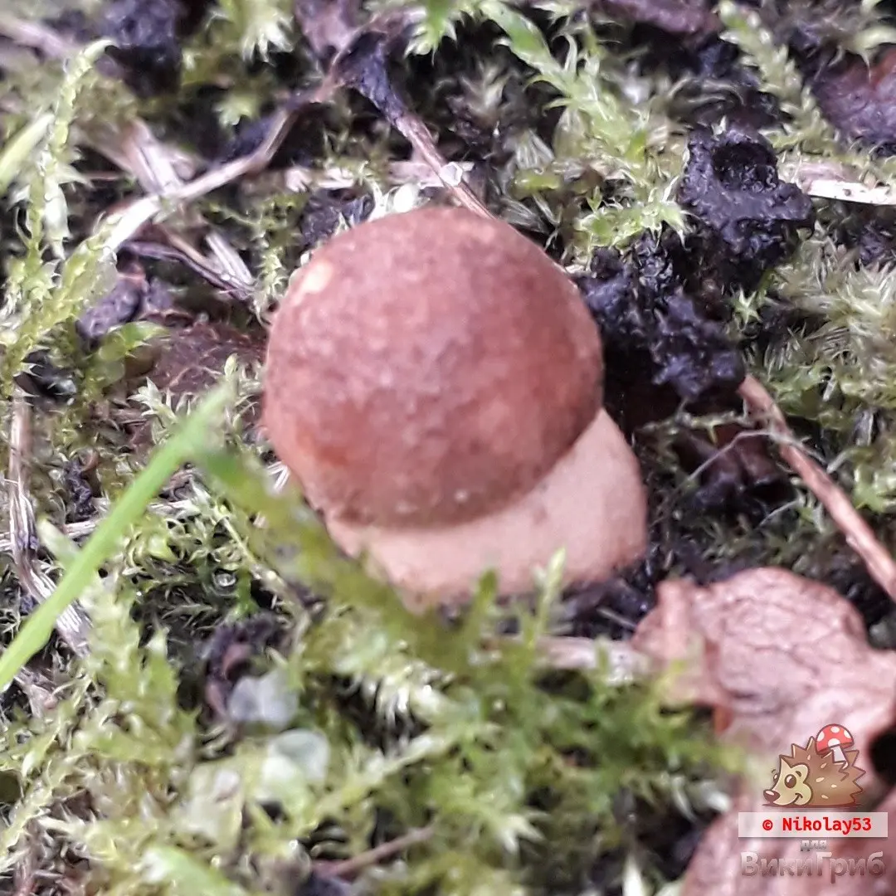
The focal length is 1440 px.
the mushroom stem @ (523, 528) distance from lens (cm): 9.1
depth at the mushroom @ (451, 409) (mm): 83
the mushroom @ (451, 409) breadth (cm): 2.0
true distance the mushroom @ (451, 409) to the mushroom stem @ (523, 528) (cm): 1.2
